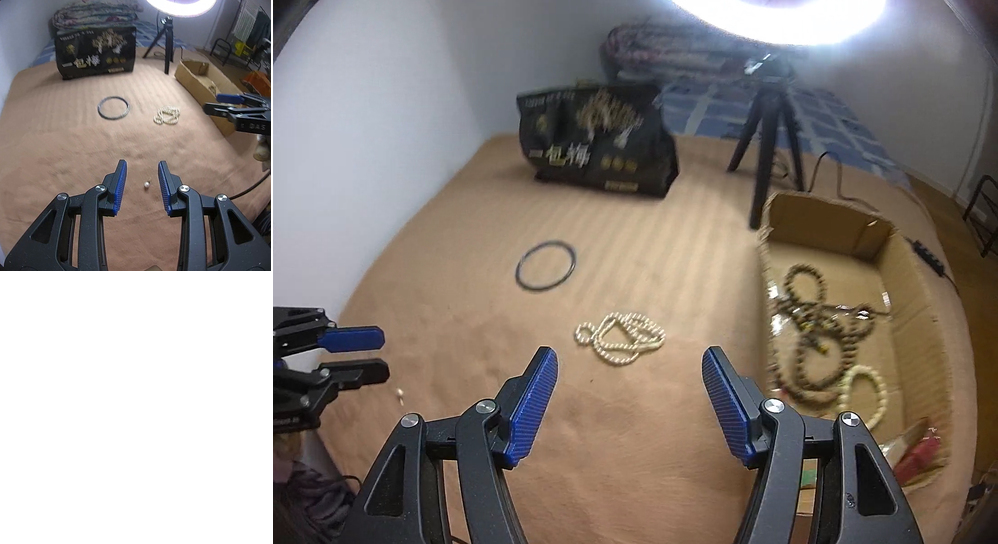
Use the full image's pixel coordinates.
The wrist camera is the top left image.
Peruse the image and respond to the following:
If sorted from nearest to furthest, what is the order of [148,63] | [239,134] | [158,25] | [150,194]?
[150,194], [239,134], [148,63], [158,25]

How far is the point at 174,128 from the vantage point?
270mm

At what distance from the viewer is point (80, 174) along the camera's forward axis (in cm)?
20.4

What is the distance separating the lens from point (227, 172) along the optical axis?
0.226 meters

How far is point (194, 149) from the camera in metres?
0.249

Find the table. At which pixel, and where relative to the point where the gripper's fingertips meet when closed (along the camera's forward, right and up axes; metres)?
[58, 146], offset (0.092, -0.161, 0.008)

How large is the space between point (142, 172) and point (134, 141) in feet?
0.208

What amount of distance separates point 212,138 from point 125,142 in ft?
0.668

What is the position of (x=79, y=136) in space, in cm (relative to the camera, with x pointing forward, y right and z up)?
(24.0, -11.3, -0.3)

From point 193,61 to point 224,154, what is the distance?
1.031 ft

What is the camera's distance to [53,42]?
589mm

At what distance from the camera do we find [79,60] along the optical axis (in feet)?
0.970

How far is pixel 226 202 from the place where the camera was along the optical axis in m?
0.057

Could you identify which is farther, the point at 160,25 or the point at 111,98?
the point at 160,25

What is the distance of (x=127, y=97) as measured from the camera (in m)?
0.307

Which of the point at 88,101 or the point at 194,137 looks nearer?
the point at 194,137

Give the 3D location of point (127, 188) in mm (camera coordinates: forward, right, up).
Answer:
(202, -14, -89)

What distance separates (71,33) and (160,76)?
11.98 inches
